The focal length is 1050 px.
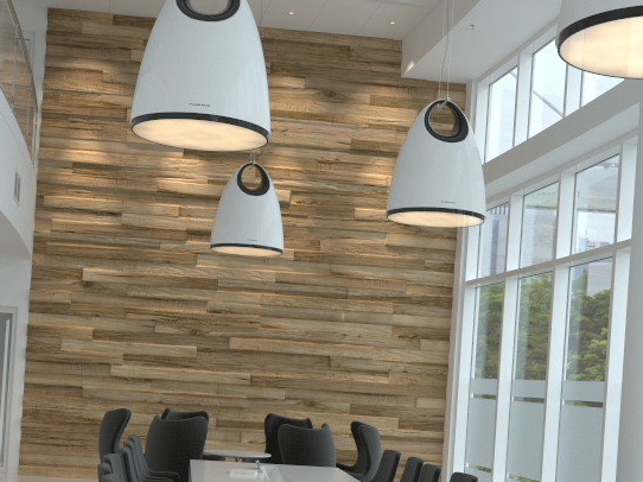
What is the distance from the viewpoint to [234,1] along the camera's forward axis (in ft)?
22.0

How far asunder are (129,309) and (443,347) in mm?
4611

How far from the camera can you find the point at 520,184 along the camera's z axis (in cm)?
1372

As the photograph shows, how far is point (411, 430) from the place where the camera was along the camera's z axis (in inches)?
603

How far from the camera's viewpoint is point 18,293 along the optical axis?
15071mm

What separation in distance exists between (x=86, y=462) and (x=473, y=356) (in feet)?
19.0

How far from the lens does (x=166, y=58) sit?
6.45 metres

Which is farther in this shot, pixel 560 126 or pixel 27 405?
pixel 27 405

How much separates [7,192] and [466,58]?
22.3 ft

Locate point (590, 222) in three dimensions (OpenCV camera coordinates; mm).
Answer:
(2996, -194, 11900)

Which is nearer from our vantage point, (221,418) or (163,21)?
(163,21)

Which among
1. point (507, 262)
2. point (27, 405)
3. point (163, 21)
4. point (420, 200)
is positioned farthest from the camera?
point (27, 405)

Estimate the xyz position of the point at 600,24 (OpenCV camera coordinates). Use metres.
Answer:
(1.12, -0.85, 4.37)

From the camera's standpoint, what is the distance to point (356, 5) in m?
14.7

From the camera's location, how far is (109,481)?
18.9 feet

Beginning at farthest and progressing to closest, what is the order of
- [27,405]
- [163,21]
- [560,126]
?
1. [27,405]
2. [560,126]
3. [163,21]

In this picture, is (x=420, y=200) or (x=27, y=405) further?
(x=27, y=405)

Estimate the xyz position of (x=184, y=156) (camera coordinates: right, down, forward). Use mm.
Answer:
(-1990, -1213, 15545)

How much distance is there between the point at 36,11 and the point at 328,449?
325 inches

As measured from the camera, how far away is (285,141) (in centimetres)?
1568

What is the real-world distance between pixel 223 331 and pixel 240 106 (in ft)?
29.8

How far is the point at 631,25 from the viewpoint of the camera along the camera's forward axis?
172 inches

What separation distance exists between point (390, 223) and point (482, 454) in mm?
3640
